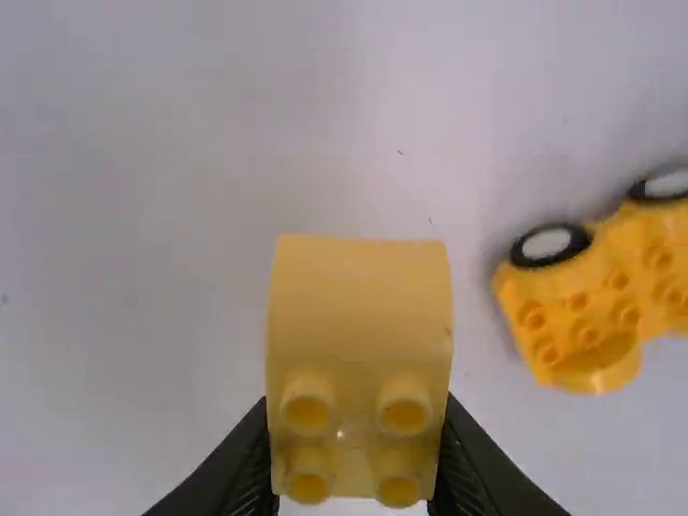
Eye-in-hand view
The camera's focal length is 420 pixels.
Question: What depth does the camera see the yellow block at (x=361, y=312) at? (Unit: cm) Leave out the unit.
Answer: 7.4

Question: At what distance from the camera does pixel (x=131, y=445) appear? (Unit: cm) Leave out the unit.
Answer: 17.9

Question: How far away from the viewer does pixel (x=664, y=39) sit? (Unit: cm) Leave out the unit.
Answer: 14.4

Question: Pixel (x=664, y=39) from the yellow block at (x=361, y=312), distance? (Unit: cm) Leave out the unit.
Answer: 15.3

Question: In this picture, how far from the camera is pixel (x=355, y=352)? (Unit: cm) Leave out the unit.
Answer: 7.3

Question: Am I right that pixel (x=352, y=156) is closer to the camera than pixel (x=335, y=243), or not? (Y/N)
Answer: N

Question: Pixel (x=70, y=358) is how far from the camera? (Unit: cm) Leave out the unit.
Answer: 16.4

